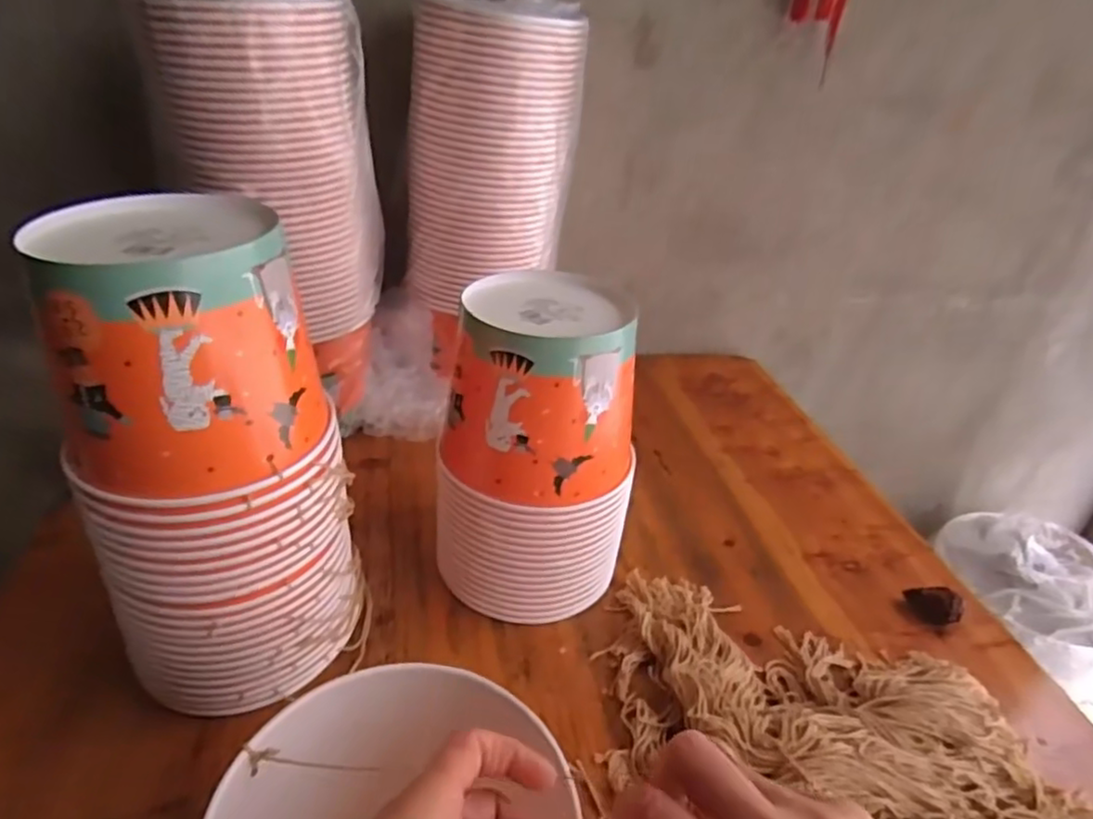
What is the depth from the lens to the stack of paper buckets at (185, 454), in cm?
44.6
